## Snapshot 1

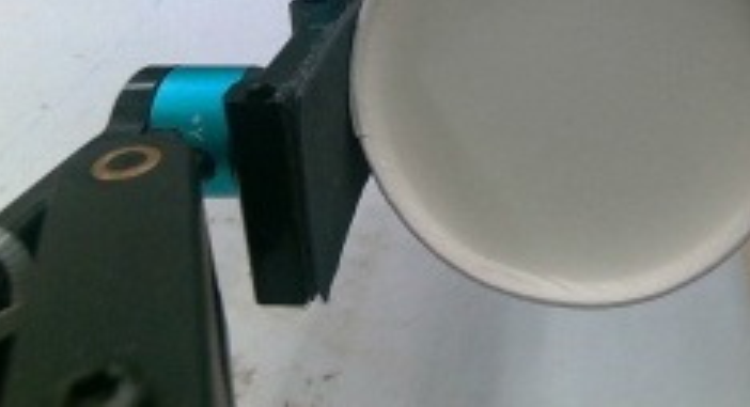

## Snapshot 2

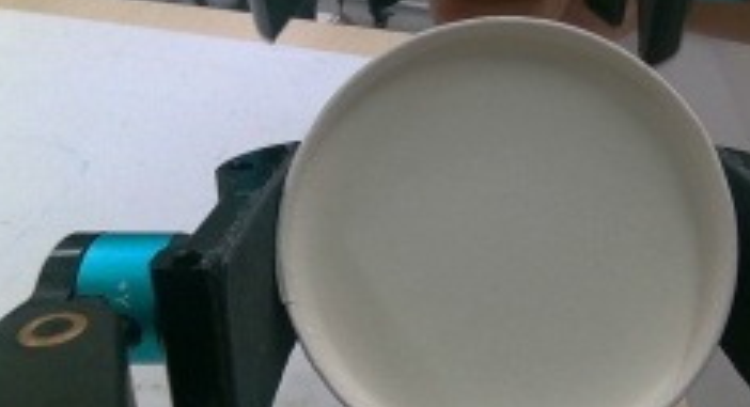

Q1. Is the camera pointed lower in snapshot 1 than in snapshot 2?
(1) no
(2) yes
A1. 2

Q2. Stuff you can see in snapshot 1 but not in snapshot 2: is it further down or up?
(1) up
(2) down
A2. 2

